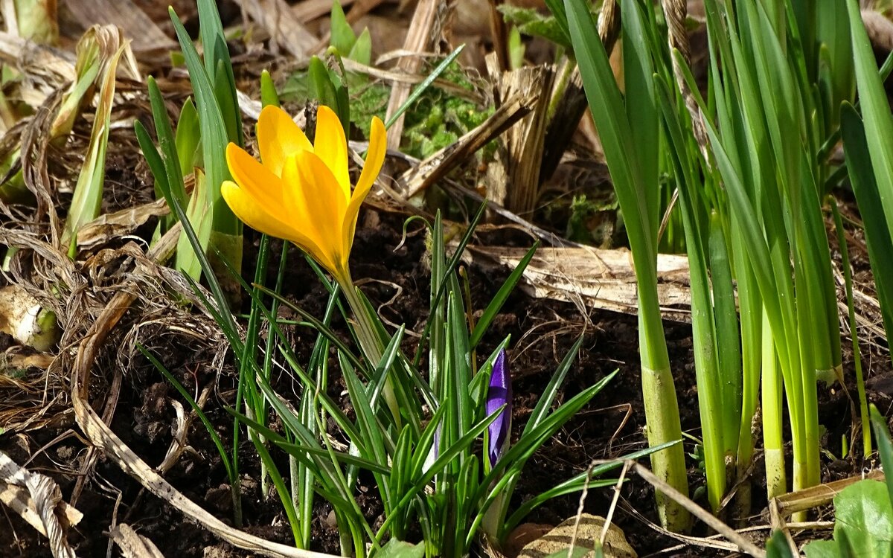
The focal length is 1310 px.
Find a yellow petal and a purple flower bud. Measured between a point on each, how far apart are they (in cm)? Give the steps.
Yellow petal: at (365, 181), depth ≈ 33.4 cm
Purple flower bud: at (496, 402), depth ≈ 38.4 cm
Difference in the image plane ≈ 7.1 cm
Depth difference = 38.4 − 33.4 = 5.0 cm
Distance = √(difference in the image plane² + depth difference²) = √(7.1² + 5.0²) = 8.7 cm
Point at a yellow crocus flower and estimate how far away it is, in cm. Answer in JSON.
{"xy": [303, 186], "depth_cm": 32.7}
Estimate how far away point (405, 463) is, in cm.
35.0
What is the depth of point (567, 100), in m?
0.534
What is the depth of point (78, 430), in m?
0.430
